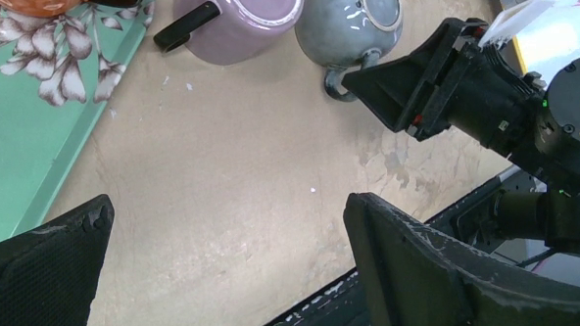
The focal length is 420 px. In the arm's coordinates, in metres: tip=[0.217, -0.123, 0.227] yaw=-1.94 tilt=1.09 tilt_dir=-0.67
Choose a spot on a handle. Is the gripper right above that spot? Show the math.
Handle: pixel (174, 34)
Where the gripper would land: (113, 203)
Gap right in the image ≈ 0.027 m
Gap up in the image ≈ 0.127 m
Image right, in the arm's axes = (cos(yaw), sin(yaw)) = (cos(-1.94), sin(-1.94)) = (-0.361, -0.933)
Image up, in the arm's axes = (-sin(yaw), cos(yaw)) = (0.933, -0.361)
Move = gap right · image right + gap up · image up = 0.027 · (-0.361, -0.933) + 0.127 · (0.933, -0.361) = (0.109, -0.071) m
Target = tip + move = (0.217, -0.123) + (0.109, -0.071) = (0.326, -0.194) m
Length of the move = √(0.109² + (-0.071)²) = 0.130 m
Lined up (within 0.02 m)? 0.130 ≥ 0.02, so no
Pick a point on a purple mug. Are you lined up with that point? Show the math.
Purple mug: pixel (237, 2)
Where the gripper would land: (113, 203)
Gap right in the image ≈ 0.061 m
Gap up in the image ≈ 0.147 m
Image right, in the arm's axes = (cos(yaw), sin(yaw)) = (cos(-1.94), sin(-1.94)) = (-0.361, -0.933)
Image up, in the arm's axes = (-sin(yaw), cos(yaw)) = (0.933, -0.361)
Move = gap right · image right + gap up · image up = 0.061 · (-0.361, -0.933) + 0.147 · (0.933, -0.361) = (0.115, -0.110) m
Target = tip + move = (0.217, -0.123) + (0.115, -0.110) = (0.332, -0.233) m
Length of the move = √(0.115² + (-0.110)²) = 0.159 m
Lined up (within 0.02 m)? 0.159 ≥ 0.02, so no
